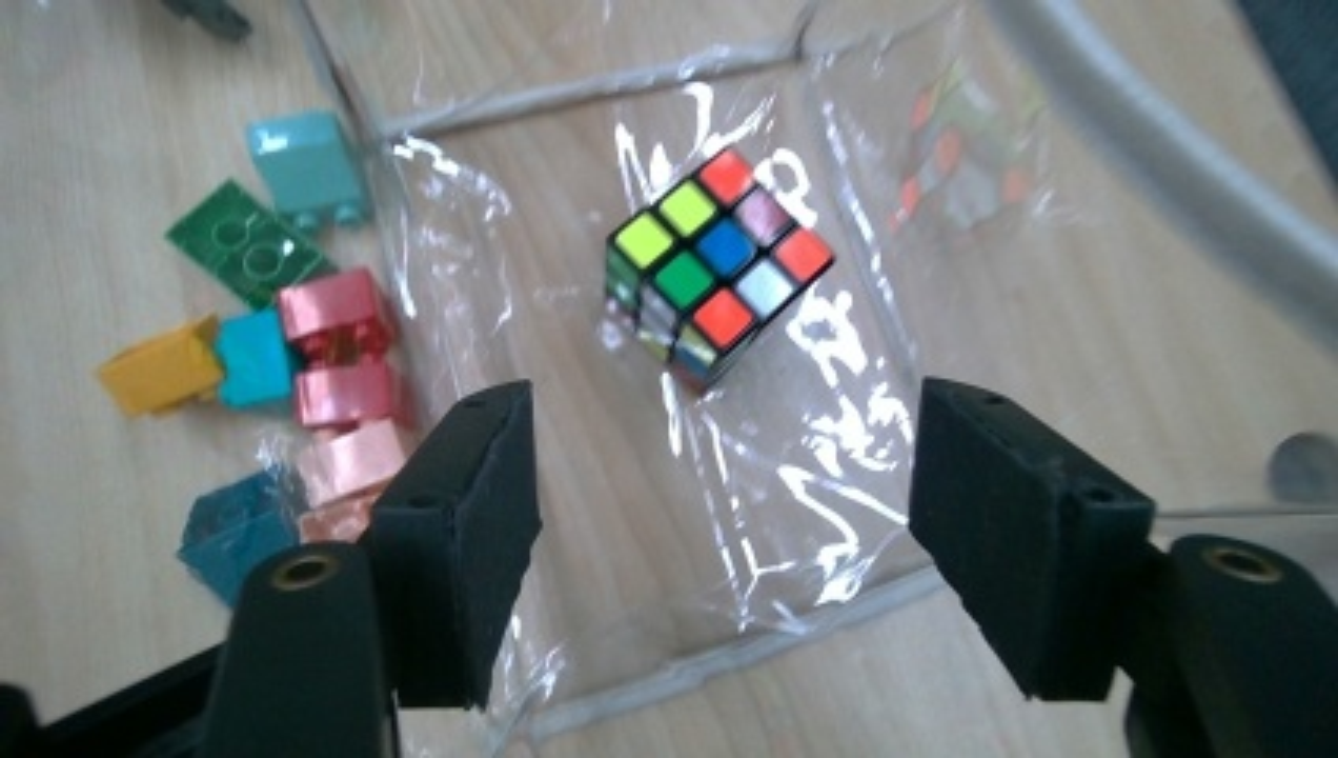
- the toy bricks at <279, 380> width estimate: 2 cm
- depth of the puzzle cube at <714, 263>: 23 cm
